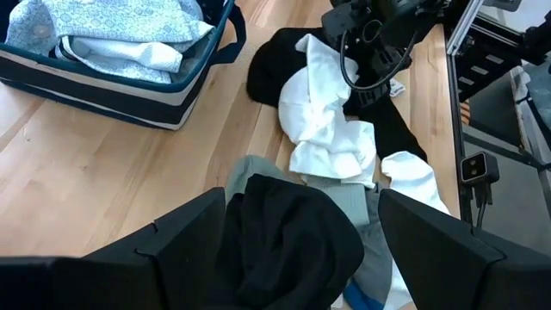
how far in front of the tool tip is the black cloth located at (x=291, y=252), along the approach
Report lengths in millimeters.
126 millimeters
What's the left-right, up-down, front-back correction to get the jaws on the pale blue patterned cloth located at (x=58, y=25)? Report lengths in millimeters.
Left 197 millimeters, up 81 millimeters, forward 162 millimeters
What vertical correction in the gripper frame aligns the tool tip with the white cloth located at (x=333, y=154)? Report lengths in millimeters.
Down 75 millimeters
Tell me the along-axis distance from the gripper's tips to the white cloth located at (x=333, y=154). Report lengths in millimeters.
275 millimeters
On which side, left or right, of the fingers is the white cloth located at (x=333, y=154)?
Right
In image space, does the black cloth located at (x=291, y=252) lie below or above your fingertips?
Below
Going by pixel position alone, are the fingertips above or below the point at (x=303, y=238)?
Above
